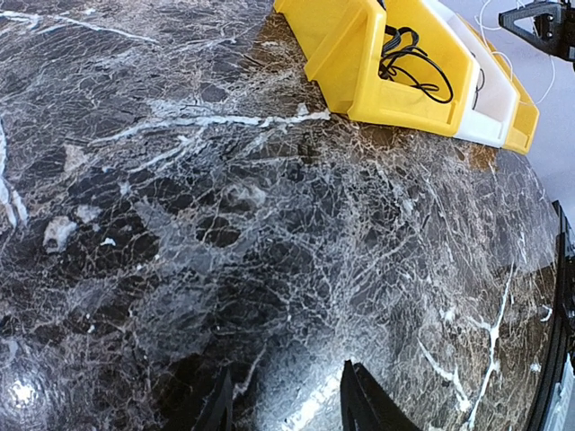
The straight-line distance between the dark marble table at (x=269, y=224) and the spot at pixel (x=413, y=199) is 0.116 metres.
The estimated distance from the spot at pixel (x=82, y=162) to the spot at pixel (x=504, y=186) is 0.410 metres.
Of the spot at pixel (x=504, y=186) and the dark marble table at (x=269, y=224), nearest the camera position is the dark marble table at (x=269, y=224).
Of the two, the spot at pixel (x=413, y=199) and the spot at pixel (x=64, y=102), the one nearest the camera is the spot at pixel (x=64, y=102).
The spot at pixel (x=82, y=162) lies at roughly 0.117 metres from the camera.
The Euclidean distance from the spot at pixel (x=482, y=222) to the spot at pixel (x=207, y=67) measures 0.262 metres.
